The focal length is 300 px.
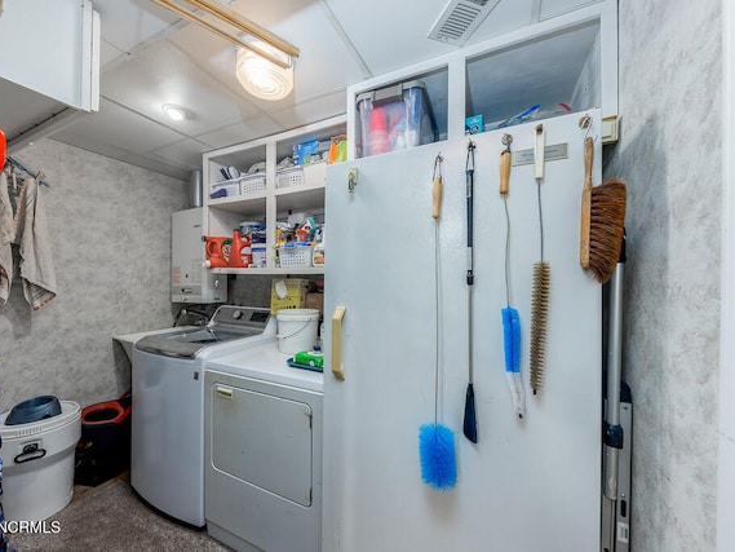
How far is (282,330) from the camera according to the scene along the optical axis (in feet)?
5.67

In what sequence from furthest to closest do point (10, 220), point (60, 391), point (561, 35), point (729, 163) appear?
point (60, 391), point (10, 220), point (561, 35), point (729, 163)

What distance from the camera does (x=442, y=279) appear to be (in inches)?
38.5

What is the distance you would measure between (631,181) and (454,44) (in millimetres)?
784

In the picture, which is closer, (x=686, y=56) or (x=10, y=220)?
(x=686, y=56)

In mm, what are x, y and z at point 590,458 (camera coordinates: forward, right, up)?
(824, 588, -483)

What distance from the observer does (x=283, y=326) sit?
1.73 metres

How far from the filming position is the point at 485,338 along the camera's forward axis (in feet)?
3.04

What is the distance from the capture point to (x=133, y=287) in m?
2.32

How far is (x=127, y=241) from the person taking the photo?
2278mm

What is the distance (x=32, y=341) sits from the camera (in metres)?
1.84

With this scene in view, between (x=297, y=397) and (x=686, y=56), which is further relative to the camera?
(x=297, y=397)

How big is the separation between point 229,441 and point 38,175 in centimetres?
203

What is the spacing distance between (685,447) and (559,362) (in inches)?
10.9

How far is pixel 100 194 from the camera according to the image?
6.98 ft

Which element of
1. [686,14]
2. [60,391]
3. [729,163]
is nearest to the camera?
[729,163]

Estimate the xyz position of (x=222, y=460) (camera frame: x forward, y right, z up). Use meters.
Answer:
(1.42, -0.70, -0.89)

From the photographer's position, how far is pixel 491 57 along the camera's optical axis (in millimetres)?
1144

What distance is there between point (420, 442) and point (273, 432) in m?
0.68

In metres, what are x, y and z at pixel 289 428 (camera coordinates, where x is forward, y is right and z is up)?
(1.25, -0.33, -0.64)

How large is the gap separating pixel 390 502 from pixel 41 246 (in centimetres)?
237

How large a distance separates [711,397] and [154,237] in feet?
10.2
